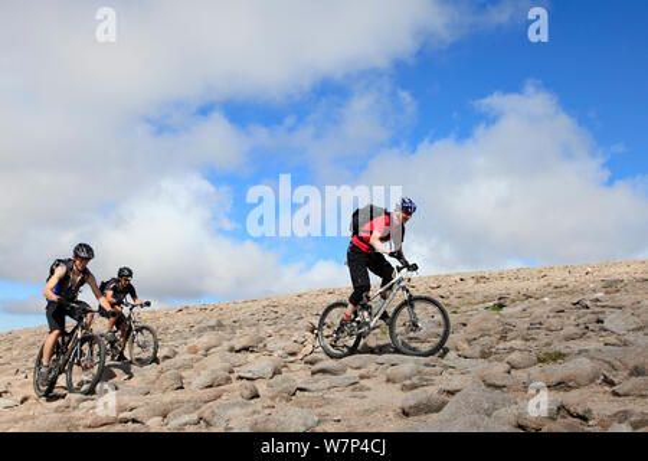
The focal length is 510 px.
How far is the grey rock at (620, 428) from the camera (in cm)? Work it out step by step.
Endpoints: (607, 429), (633, 429)
Physical span ≈ 26.7 cm
Apparent span = 633 − 607 = 26 px
Depth = focal length × physical span ÷ apparent span = 510 × 26.7 ÷ 26 = 523.7 cm
